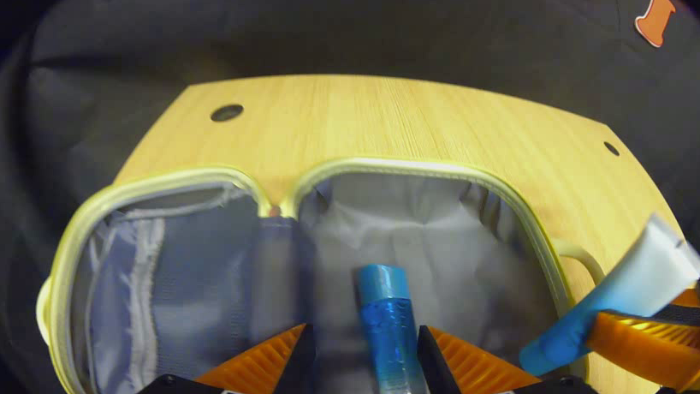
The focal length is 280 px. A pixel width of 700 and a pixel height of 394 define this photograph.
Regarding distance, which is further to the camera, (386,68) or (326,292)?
(386,68)

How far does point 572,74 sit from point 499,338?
0.681 m

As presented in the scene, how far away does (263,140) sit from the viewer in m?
0.400

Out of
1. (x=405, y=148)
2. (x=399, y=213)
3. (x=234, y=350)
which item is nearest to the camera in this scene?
(x=234, y=350)

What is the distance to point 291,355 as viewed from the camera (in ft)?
0.351

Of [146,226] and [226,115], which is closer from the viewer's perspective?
[146,226]

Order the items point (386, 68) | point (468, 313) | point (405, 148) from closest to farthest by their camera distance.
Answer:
point (468, 313), point (405, 148), point (386, 68)

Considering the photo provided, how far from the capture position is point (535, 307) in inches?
7.56

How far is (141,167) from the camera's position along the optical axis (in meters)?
0.342

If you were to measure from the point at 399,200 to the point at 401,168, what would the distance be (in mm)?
43

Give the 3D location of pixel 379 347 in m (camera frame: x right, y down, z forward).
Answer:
(0.020, 0.123, 0.170)

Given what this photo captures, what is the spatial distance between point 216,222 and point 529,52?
0.656m

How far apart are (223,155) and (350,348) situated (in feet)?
1.091

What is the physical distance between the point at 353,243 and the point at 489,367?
20.3 cm

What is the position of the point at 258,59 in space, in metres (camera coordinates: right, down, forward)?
(-0.180, -0.304, 0.451)

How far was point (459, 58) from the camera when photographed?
1.511 feet

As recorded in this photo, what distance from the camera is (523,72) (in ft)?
1.536

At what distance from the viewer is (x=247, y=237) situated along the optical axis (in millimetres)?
221

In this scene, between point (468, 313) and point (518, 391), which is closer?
point (518, 391)

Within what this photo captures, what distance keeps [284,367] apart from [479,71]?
633mm

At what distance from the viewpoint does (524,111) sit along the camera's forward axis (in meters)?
0.525

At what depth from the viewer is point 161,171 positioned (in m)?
0.339

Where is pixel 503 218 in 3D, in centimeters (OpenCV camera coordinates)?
(16.0, 2.4, 25.3)
